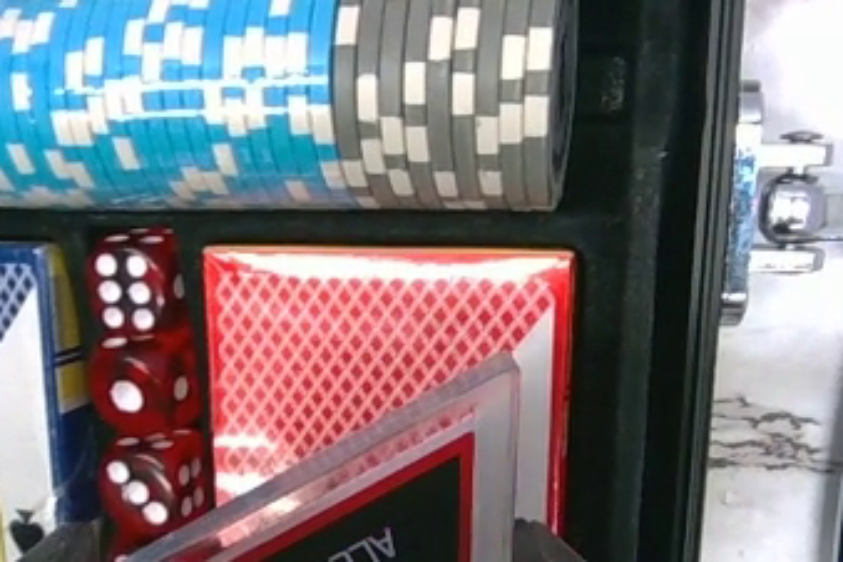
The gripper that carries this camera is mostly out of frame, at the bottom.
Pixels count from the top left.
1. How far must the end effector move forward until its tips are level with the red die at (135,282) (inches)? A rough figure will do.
About 2 in.
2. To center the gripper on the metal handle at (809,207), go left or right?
Right.
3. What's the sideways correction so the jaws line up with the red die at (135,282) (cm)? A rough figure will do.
Left by 3 cm.
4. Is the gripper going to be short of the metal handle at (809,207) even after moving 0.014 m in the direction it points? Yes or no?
Yes.
